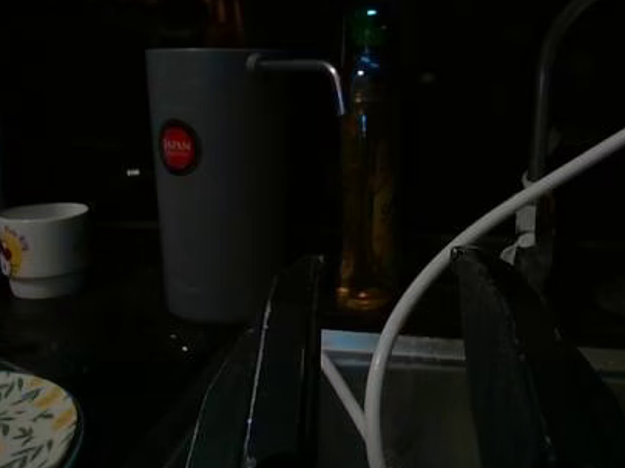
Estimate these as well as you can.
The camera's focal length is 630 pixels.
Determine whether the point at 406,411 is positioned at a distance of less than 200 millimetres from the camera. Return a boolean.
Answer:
false
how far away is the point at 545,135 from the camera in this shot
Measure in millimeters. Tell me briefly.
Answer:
It's about 538 millimetres away.
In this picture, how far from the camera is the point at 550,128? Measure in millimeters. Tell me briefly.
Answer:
The depth is 541 millimetres.
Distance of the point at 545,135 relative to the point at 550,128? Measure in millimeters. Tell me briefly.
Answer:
They're about 9 millimetres apart.
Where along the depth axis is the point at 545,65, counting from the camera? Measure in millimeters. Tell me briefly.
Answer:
About 517 millimetres from the camera.
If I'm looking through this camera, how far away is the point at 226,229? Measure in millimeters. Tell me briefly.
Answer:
The camera is 543 millimetres from the point at 226,229.
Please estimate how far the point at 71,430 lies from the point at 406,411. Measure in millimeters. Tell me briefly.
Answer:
Close to 287 millimetres.
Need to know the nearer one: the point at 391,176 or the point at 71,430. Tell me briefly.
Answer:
The point at 71,430 is closer to the camera.
